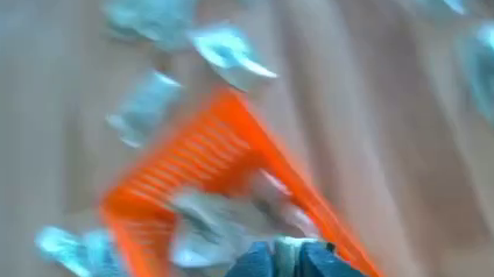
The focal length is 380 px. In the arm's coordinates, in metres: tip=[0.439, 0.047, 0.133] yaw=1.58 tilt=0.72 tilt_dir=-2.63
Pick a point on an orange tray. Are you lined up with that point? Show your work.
Orange tray: pixel (207, 157)
Spot straight below the gripper: (358, 275)
Error right in the picture: about -0.089 m
Error up in the picture: about 0.078 m
Picture right, in the arm's axes = (cos(yaw), sin(yaw)) = (cos(1.58), sin(1.58)) = (-0.009, 1.000)
Picture up, in the arm's axes = (-sin(yaw), cos(yaw)) = (-1.000, -0.009)
Move = error right * picture right + error up * picture up = -0.089 * (-0.009, 1.000) + 0.078 * (-1.000, -0.009) = (-0.077, -0.090) m
New position = tip + move = (0.439, 0.047) + (-0.077, -0.090) = (0.362, -0.043) m
Distance to move = sqrt((-0.077)^2 + (-0.090)^2) = 0.118 m
Lined up (within 0.02 m)? 0.118 >= 0.02, so no
